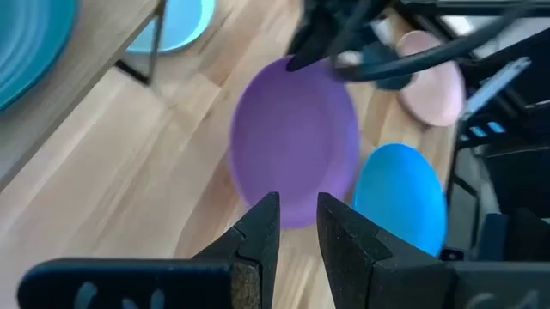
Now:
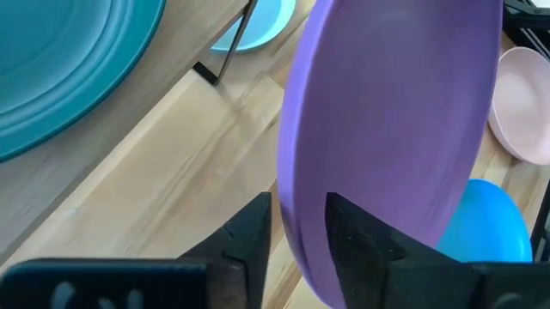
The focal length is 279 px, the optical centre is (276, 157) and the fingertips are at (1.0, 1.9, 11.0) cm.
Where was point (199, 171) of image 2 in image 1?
[143, 165]
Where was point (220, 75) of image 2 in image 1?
[150, 76]
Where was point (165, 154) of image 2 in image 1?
[106, 153]
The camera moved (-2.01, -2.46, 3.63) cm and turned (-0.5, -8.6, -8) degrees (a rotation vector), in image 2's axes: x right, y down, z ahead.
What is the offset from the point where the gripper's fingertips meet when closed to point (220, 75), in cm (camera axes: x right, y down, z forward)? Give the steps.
In image 1: (150, 76)
Lens distortion: small
Without the rotation = (150, 76) rotated by (0.5, 8.6, 8) degrees = (209, 64)
Shift in x = 209 − 220 = -11 px
Pixels from centre = 209 − 276 = -67 px
Depth = (focal length × move right − pixels from centre × move ahead) / shift = (279 × (-2.01) − (-67) × 3.63) / (-11) = (-560.79 − (-243.21)) / (-11) = -317.58 / (-11) = 28.9 cm
Right of the camera = (x − centre x) × depth / focal length = (220 − 276) × 28.9 / 279 = -5.8 cm
Down from the camera = (y − centre y) × depth / focal length = (75 − 157) × 28.9 / 279 = -8.5 cm
From the fingertips = (right, down, depth) − fingertips = (-5.8, -8.5, 28.9) − (1.0, 1.9, 11.0) = (-6.8, -10.4, 17.9) cm
Would closing now pinch that exact spot? no
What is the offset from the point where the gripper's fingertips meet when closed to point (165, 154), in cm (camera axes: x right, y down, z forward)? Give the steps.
In image 1: (106, 153)
Lens distortion: small
Without the rotation = (106, 153) rotated by (0.5, 8.6, 8) degrees = (161, 132)
Shift in y = 132 − 154 = -22 px
Pixels from centre = 132 − 157 = -25 px
Depth = (focal length × move down − pixels from centre × move ahead) / shift = (279 × (-2.46) − (-25) × 3.63) / (-22) = (-686.34 − (-90.75)) / (-22) = -595.59 / (-22) = 27.1 cm
Right of the camera = (x − centre x) × depth / focal length = (165 − 276) × 27.1 / 279 = -10.8 cm
Down from the camera = (y − centre y) × depth / focal length = (154 − 157) × 27.1 / 279 = -0.3 cm
From the fingertips = (right, down, depth) − fingertips = (-10.8, -0.3, 27.1) − (1.0, 1.9, 11.0) = (-11.8, -2.2, 16.1) cm
Would closing now pinch that exact spot? no
